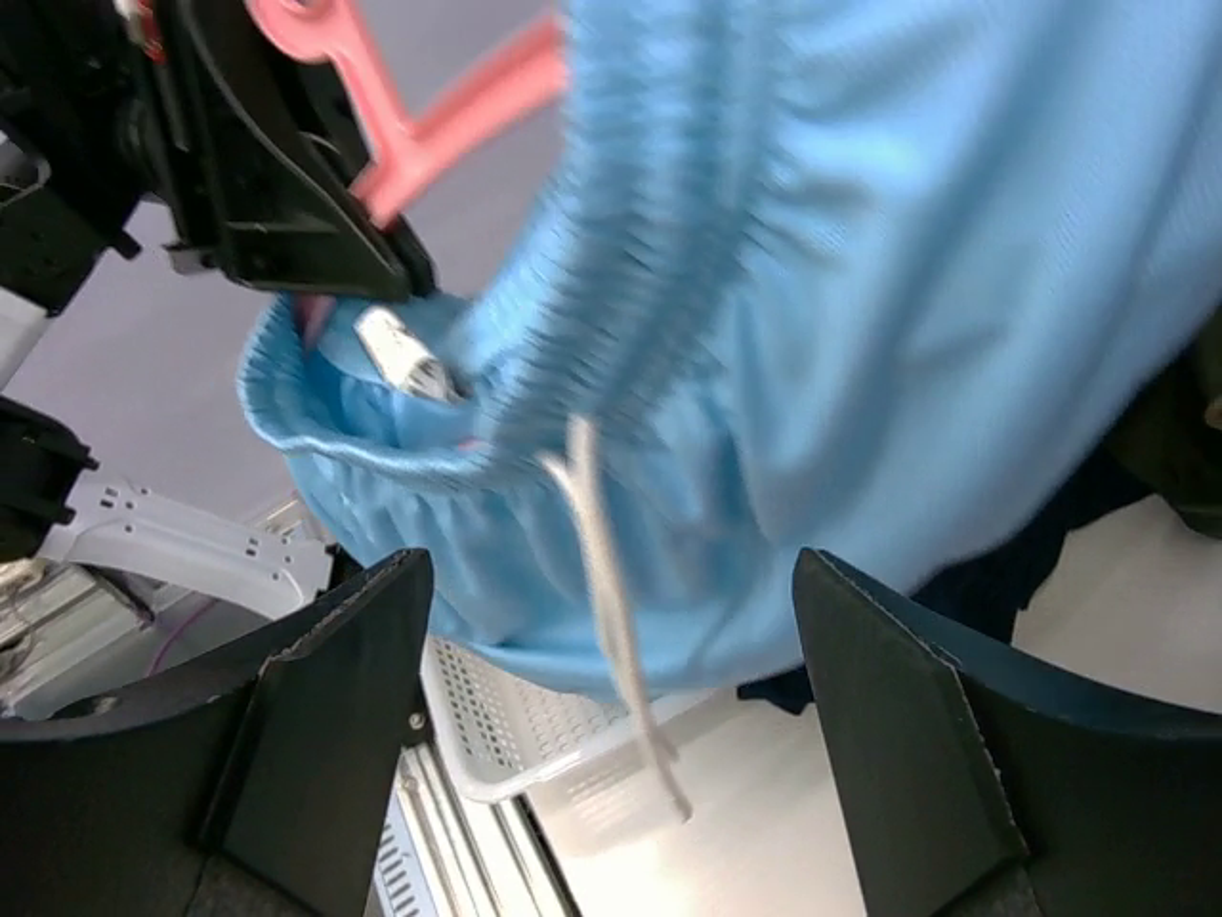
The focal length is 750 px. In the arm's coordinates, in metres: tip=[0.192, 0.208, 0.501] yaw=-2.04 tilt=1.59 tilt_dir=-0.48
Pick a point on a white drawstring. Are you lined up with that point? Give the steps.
White drawstring: pixel (575, 476)
Going straight down, the gripper lands: below the image
Offset right in the image ≈ -0.019 m
Offset up in the image ≈ 0.052 m
Image right, in the arm's axes = (cos(yaw), sin(yaw)) = (cos(-2.04), sin(-2.04)) = (-0.452, -0.892)
Image up, in the arm's axes = (-sin(yaw), cos(yaw)) = (0.892, -0.452)
Move = offset right × image right + offset up × image up = -0.019 × (-0.452, -0.892) + 0.052 × (0.892, -0.452) = (0.055, -0.007) m
Goal = tip + move = (0.192, 0.208) + (0.055, -0.007) = (0.247, 0.201) m
Distance to move = √(0.055² + (-0.007)²) = 0.055 m
Lined up (within 0.02 m)? 0.055 ≥ 0.02, so no
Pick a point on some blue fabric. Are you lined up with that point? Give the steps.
Blue fabric: pixel (913, 258)
Going straight down, the gripper lands: below the image
Offset right in the image ≈ 0.069 m
Offset up in the image ≈ 0.043 m
Image right, in the arm's axes = (cos(yaw), sin(yaw)) = (cos(-2.04), sin(-2.04)) = (-0.452, -0.892)
Image up, in the arm's axes = (-sin(yaw), cos(yaw)) = (0.892, -0.452)
Move = offset right × image right + offset up × image up = 0.069 × (-0.452, -0.892) + 0.043 × (0.892, -0.452) = (0.007, -0.081) m
Goal = tip + move = (0.192, 0.208) + (0.007, -0.081) = (0.199, 0.127) m
Distance to move = √(0.007² + (-0.081)²) = 0.081 m
Lined up (within 0.02 m)? 0.081 ≥ 0.02, so no
